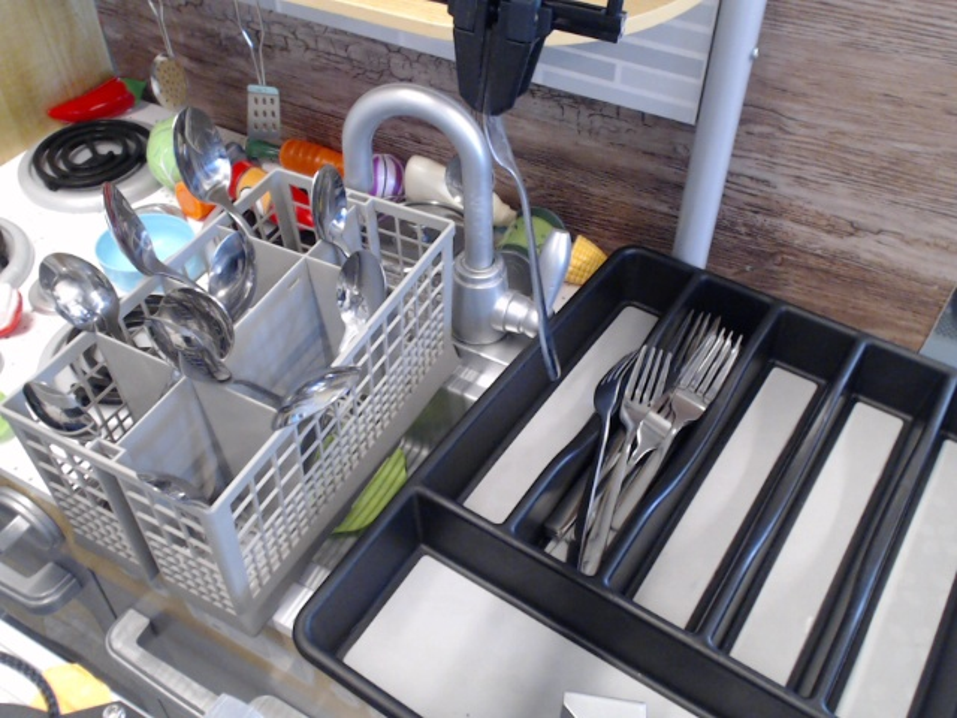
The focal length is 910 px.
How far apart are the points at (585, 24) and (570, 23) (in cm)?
0.6
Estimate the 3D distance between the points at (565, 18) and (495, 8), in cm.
3.0
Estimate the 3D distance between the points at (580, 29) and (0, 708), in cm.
31.3
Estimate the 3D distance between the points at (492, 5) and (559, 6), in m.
0.03
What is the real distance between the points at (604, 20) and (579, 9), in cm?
1.1
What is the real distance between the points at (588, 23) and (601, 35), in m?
0.007
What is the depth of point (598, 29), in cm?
36.6
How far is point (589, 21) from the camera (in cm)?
36.5
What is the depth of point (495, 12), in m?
0.38
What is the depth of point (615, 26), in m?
0.36
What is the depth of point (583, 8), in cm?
36.6
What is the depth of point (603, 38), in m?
0.37
